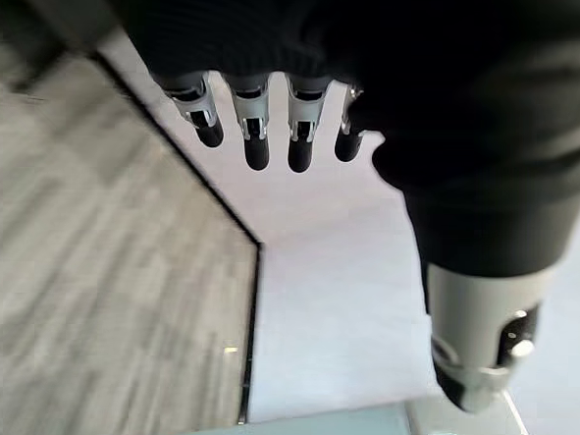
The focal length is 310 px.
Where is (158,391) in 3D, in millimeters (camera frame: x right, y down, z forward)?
(-353, 466, 801)

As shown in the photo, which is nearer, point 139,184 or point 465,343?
point 465,343

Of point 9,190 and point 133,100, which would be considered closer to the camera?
point 9,190

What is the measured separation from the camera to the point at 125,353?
74.9 centimetres

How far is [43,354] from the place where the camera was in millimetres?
579

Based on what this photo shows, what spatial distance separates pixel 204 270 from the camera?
3.792 ft

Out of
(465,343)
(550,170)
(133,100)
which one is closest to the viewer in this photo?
(550,170)

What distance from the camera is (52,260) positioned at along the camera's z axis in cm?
66.6

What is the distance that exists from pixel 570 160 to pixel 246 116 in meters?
0.118

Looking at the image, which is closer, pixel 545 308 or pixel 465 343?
pixel 465 343

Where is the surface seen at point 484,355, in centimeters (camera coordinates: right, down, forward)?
(5.1, 3.7, 7.9)

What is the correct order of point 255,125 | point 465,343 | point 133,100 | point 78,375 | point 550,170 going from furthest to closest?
point 133,100 > point 78,375 > point 255,125 > point 465,343 > point 550,170

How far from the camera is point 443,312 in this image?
3.14 inches

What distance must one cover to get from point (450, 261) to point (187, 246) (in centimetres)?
112.8

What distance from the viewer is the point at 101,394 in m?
0.658

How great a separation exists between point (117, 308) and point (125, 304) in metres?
0.027

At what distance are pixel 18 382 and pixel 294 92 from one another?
71.5 cm

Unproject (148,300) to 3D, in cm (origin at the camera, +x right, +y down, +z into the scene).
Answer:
(-41.0, 24.2, 87.6)

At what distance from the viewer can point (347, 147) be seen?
15.4cm

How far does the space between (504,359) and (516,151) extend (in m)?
0.057

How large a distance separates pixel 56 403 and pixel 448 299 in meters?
0.768

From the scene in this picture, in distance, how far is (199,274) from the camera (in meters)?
1.123

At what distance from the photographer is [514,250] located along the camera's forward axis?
2.45 inches
